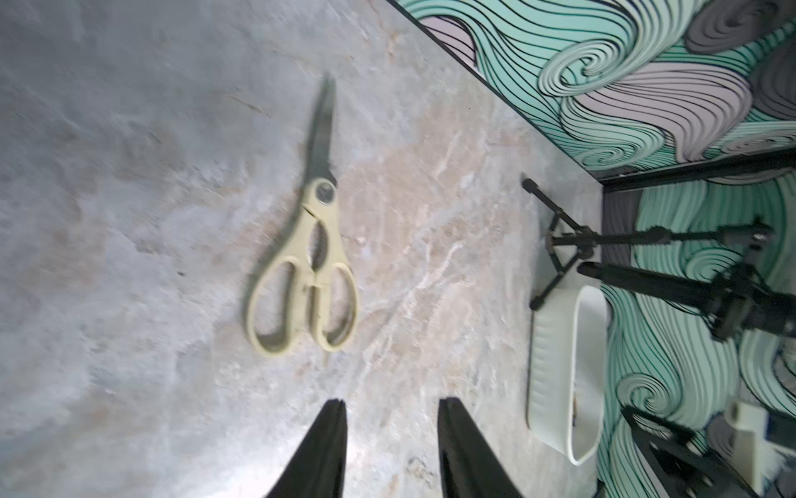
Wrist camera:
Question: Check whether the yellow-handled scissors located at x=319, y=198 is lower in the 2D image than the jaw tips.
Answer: no

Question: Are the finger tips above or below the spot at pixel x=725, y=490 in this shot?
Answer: above

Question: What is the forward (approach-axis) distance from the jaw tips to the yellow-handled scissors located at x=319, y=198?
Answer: 0.140 m

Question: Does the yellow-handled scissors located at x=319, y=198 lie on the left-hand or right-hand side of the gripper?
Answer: left

